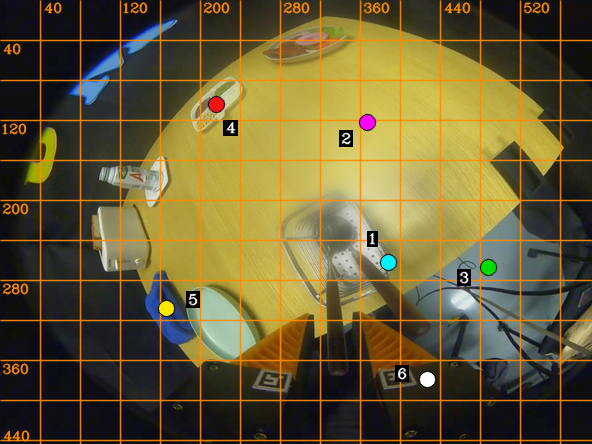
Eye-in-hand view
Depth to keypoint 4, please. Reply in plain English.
It's roughly 44.6 centimeters from the lens.
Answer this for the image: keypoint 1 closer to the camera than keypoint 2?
yes
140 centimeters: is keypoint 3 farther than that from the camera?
no
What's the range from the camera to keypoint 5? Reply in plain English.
Maybe 40.3 centimeters.
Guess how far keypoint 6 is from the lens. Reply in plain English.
4.6 centimeters or so.
